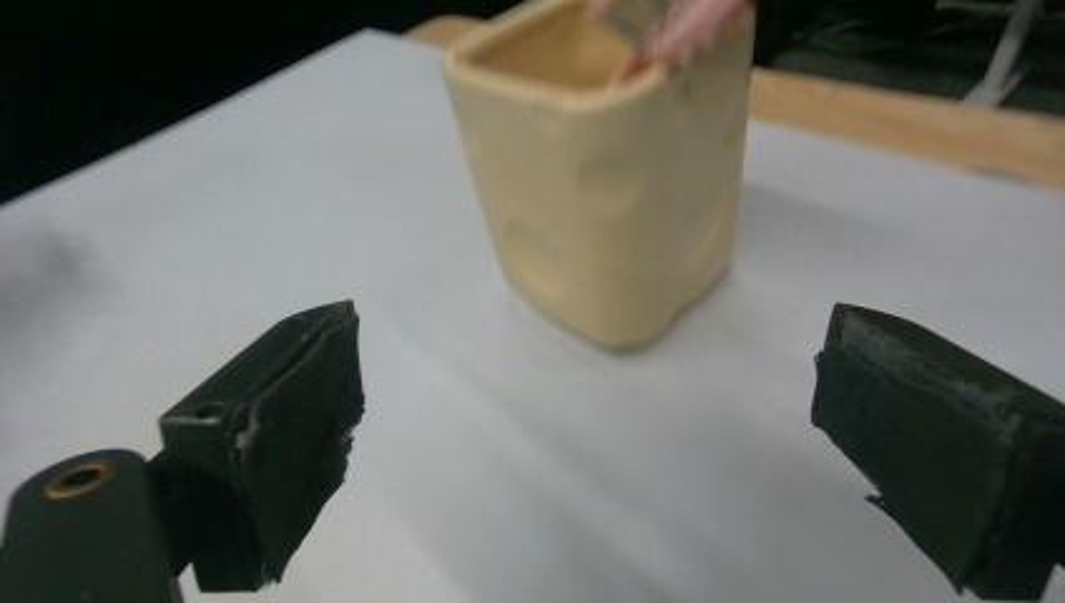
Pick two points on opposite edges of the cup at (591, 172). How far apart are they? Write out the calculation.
Actual span ≈ 9.8 cm
Endpoints: (469, 165), (740, 181)
Span in pixels = √((740 − 469)² + (181 − 165)²) = 271 px
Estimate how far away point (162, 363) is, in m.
0.269
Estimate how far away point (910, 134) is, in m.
0.315
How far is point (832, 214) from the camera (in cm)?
25.3
